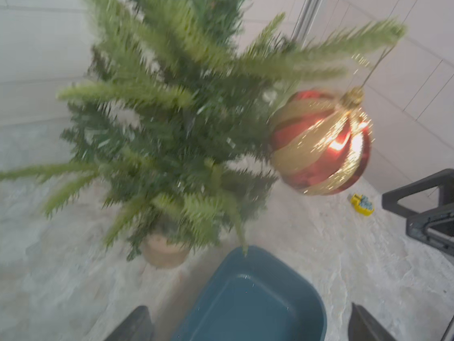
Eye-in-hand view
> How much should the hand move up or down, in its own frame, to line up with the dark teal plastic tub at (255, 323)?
29.5 cm down
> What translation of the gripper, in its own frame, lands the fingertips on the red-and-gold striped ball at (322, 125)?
4.7 cm to the right / 2.6 cm up / 10.6 cm forward
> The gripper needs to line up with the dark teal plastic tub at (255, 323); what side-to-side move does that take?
0.6 cm to the right
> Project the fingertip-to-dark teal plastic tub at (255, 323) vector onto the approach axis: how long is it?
~19.2 cm
